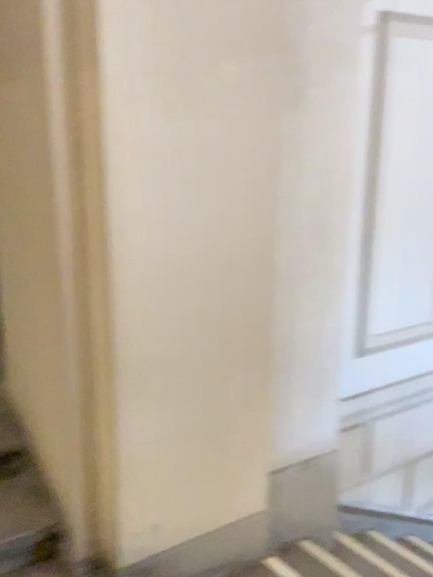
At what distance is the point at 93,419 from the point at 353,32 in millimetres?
1545

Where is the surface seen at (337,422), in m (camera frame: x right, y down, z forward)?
(0.56, 0.62, 3.02)

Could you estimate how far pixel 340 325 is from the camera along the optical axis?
2608 mm

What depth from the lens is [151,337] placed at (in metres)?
1.81

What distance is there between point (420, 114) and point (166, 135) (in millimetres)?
1693

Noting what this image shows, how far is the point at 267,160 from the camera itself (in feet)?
6.59

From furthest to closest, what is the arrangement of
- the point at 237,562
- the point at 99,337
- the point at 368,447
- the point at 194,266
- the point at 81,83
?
the point at 368,447 > the point at 237,562 > the point at 194,266 > the point at 99,337 > the point at 81,83

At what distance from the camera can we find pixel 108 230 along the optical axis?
1666 millimetres

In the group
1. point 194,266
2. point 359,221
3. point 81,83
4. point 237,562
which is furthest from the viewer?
point 359,221

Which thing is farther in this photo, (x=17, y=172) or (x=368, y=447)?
(x=368, y=447)

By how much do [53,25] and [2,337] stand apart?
3.49 ft

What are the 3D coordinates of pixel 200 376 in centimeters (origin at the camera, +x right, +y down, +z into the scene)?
(-5, 26, 195)

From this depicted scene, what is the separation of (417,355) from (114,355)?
204 cm

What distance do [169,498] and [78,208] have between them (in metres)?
0.92

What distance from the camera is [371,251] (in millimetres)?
2968

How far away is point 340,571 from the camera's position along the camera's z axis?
2423 millimetres

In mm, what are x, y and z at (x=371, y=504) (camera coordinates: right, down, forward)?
(801, 1121, 3382)

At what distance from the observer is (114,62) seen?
1.60m

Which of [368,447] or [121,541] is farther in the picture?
[368,447]

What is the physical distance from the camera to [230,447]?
2075mm

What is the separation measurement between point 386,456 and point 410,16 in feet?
6.83

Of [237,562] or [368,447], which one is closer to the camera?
[237,562]

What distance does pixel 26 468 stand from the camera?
2.20 m
